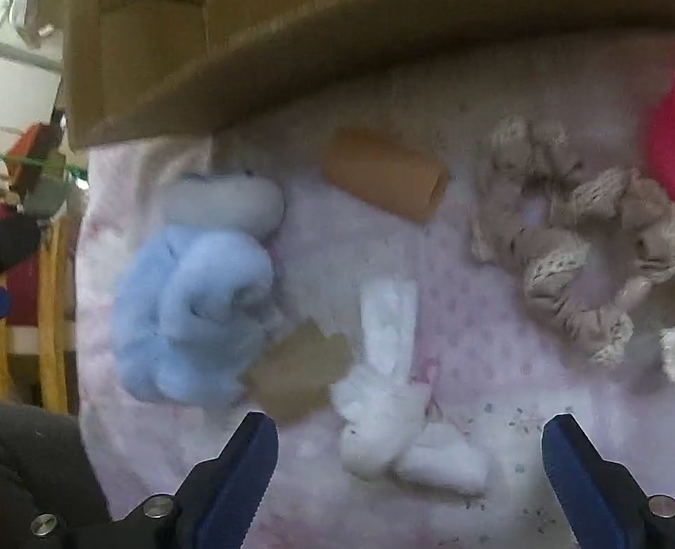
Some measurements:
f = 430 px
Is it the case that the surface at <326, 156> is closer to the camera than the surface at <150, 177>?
Yep
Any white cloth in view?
Yep
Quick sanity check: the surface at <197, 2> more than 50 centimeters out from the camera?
Nope
